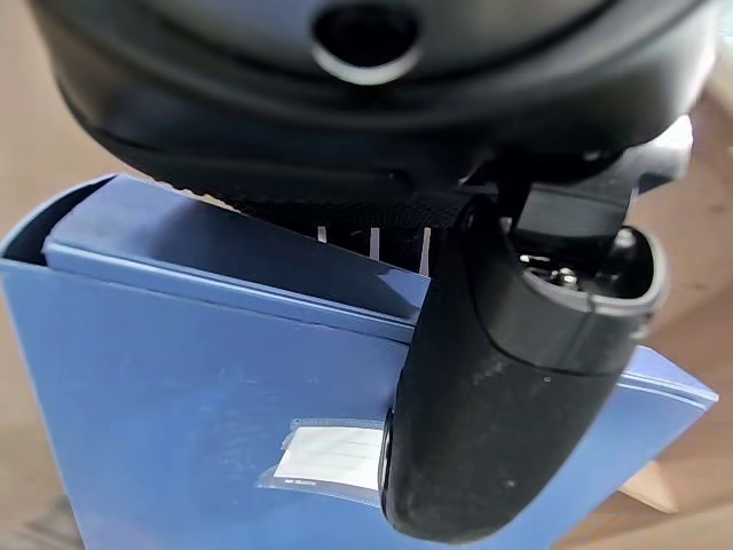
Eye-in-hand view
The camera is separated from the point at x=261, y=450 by 12.5 cm.
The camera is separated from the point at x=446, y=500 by 7.8 cm.
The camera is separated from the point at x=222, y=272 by 9.0 cm.
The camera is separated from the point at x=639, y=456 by 16.5 cm.
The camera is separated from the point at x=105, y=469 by 12.9 cm.
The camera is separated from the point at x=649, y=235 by 6.1 cm.
